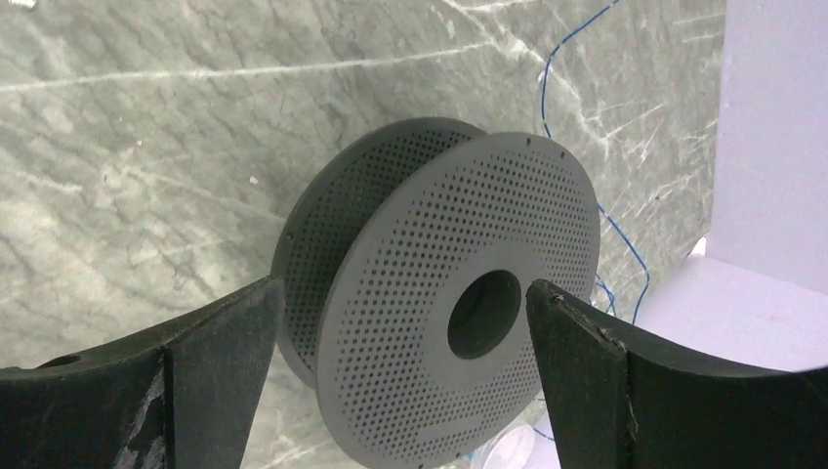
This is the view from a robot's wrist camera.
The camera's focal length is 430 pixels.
### can u tell if the perforated flange located at (484, 227) is left or right of gripper
A) right B) left
A

### how much further forward from fingertips to the perforated flange located at (484, 227)
A) 5.5 cm B) 2.6 cm C) 0.6 cm D) 1.3 cm
A

